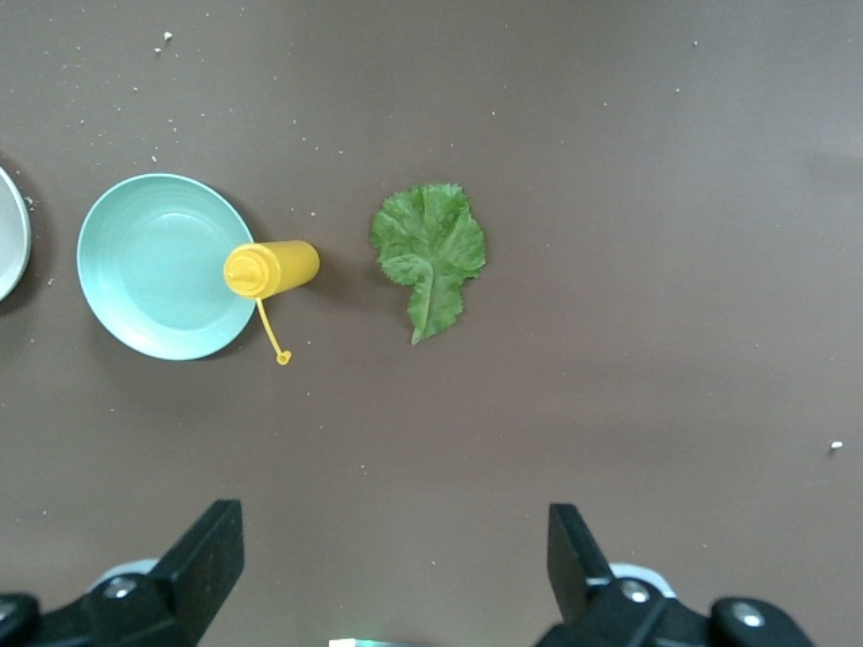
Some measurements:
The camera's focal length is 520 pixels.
(1) Were the lettuce leaf and the yellow squeeze bottle located at x=262, y=270 swapped, would the camera then see the yellow squeeze bottle located at x=262, y=270 to the right or left of the lettuce leaf?
Solution: Right.
(2) To crop the lettuce leaf out of this picture while leaving the yellow squeeze bottle located at x=262, y=270 in, which edge, right or left, should the crop come from?
Solution: Right.
